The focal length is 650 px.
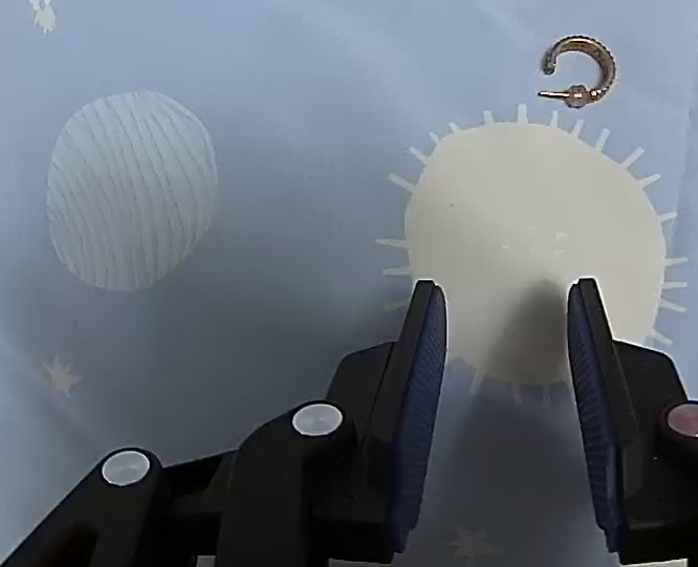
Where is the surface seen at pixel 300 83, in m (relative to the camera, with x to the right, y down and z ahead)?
(-0.013, -0.047, 0.150)

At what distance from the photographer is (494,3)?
0.150 meters

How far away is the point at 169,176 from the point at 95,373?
50mm

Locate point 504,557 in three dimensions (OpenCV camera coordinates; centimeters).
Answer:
(3.0, 6.1, 13.0)

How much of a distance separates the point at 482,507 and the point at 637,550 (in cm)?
6.3

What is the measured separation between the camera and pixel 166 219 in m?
0.147

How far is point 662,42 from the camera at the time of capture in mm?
145

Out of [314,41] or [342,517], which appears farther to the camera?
[314,41]

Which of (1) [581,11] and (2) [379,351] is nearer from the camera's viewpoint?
(2) [379,351]

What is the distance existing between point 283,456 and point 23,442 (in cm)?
9.4

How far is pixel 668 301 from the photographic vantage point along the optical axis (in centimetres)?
13.6

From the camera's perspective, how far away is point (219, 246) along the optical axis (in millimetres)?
145

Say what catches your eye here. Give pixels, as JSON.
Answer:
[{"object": "silver hoop earring", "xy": [580, 68]}]

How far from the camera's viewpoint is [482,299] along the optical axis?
0.139 meters

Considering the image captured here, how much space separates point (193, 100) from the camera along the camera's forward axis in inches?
5.94

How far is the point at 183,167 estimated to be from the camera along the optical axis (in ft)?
0.487

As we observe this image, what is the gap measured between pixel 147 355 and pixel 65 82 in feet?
0.240

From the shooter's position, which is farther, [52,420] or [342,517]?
[52,420]
